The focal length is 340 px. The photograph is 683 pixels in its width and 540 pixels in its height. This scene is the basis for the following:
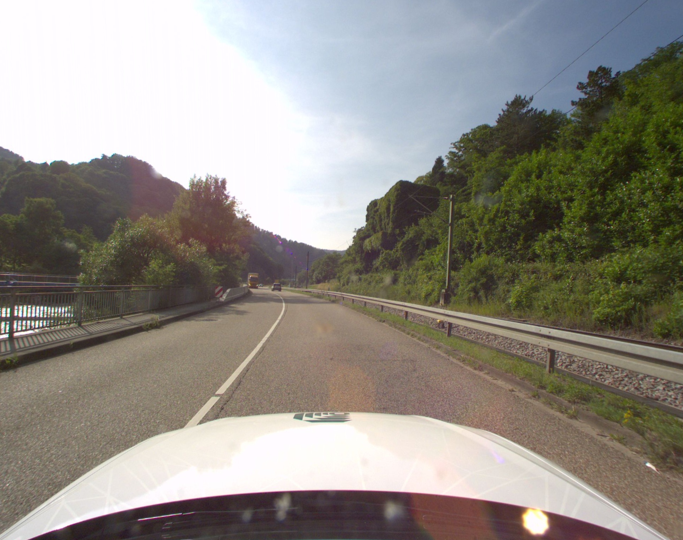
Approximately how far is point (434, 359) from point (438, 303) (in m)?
18.3

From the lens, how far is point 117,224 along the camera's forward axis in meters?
19.4

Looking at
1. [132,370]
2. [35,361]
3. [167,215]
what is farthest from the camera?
[167,215]

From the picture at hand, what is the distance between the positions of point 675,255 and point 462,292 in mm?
11964

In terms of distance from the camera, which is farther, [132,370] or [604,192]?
[604,192]

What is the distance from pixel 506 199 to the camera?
903 inches

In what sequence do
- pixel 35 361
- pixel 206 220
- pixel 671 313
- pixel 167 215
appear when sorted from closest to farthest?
pixel 35 361
pixel 671 313
pixel 167 215
pixel 206 220

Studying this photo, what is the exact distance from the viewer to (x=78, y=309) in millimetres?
9843

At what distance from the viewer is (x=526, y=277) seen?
54.0 ft

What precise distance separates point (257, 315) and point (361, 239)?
4672cm

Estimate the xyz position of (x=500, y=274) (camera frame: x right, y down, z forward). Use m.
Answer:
(8.43, 0.24, 19.18)

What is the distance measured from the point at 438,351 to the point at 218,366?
478cm

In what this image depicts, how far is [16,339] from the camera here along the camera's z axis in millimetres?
7230

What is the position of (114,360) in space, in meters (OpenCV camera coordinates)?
(-4.58, 1.79, 6.51)

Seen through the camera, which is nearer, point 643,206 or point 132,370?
point 132,370

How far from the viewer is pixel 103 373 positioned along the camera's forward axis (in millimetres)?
5464

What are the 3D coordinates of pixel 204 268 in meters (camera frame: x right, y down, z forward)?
(-9.39, -0.09, 22.77)

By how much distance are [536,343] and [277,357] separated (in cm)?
468

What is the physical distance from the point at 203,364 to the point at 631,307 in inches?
497

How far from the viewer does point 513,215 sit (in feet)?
72.2

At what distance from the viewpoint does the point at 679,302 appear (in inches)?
392

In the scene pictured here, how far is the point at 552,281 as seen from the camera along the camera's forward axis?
15.6 metres

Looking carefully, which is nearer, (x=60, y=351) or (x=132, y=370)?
(x=132, y=370)
